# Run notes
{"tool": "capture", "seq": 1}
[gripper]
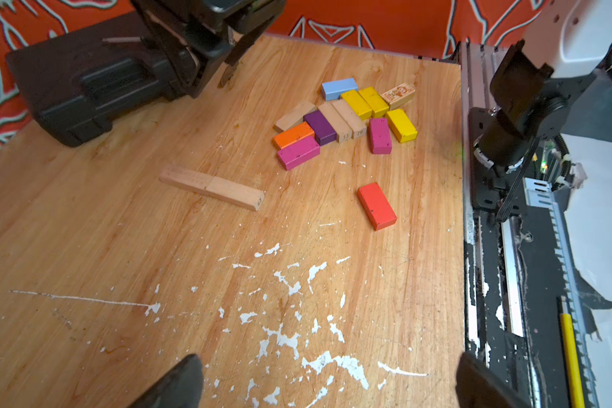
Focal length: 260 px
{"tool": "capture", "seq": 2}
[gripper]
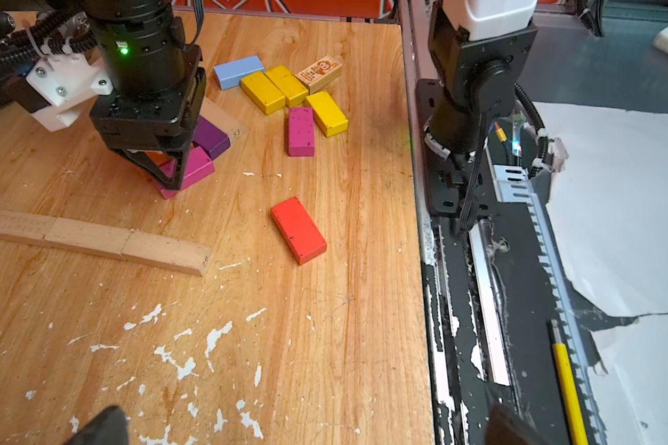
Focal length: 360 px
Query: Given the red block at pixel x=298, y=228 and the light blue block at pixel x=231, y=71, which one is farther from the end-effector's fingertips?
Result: light blue block
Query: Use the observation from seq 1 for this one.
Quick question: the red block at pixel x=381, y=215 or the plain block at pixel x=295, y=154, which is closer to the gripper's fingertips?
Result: red block
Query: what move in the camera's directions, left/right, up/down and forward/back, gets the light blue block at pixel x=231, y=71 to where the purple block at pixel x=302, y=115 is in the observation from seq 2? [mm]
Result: 92 right, 64 down and 41 back
